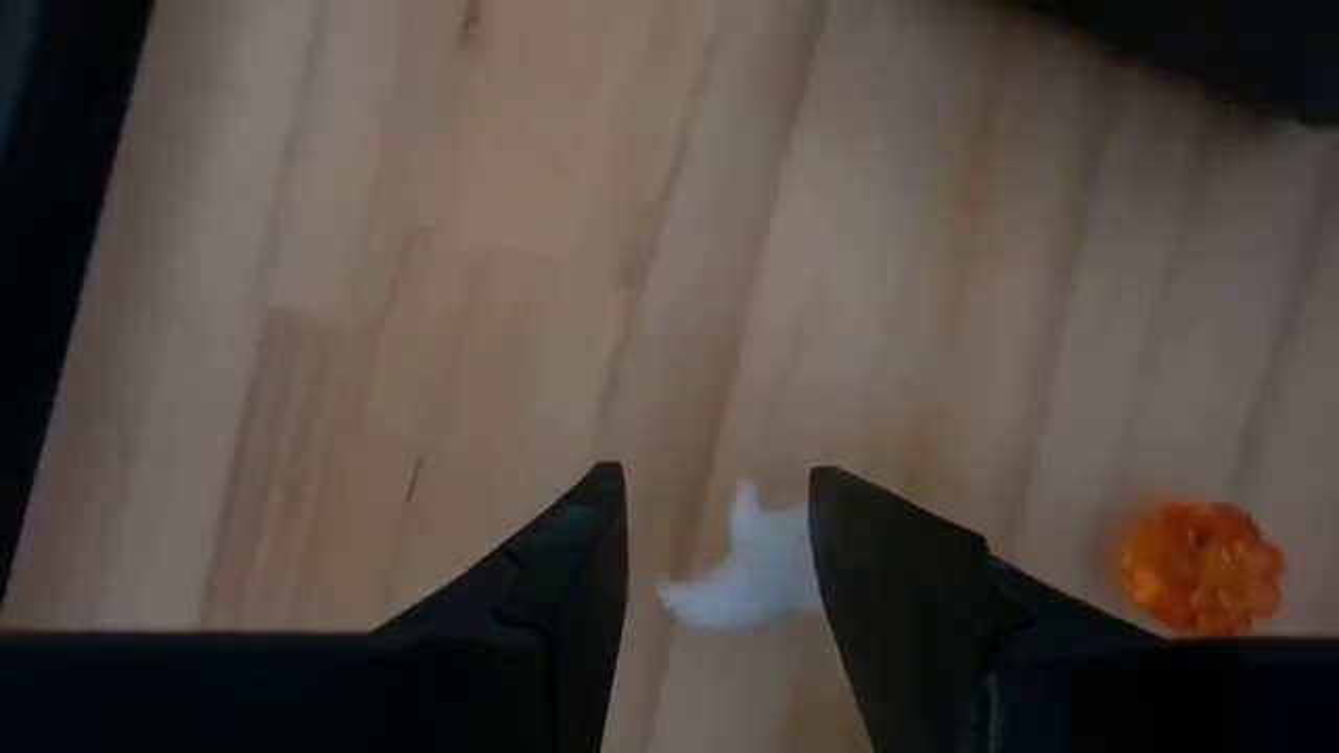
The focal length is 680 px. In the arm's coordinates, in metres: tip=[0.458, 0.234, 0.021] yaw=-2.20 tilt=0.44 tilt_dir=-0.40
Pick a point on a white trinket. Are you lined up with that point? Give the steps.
White trinket: at (737, 582)
Where the gripper would land: (738, 493)
Offset right in the image ≈ 0.000 m
Offset up in the image ≈ -0.016 m
Image right, in the arm's axes = (cos(yaw), sin(yaw)) = (cos(-2.20), sin(-2.20)) = (-0.589, -0.808)
Image up, in the arm's axes = (-sin(yaw), cos(yaw)) = (0.808, -0.589)
Move = offset right · image right + offset up · image up = 0.000 · (-0.589, -0.808) + (-0.016) · (0.808, -0.589) = (-0.013, 0.009) m
New position = tip + move = (0.458, 0.234) + (-0.013, 0.009) = (0.445, 0.243) m
Distance to move = √((-0.013)² + 0.009²) = 0.016 m
Lined up (within 0.02 m)? 0.016 < 0.02, so yes
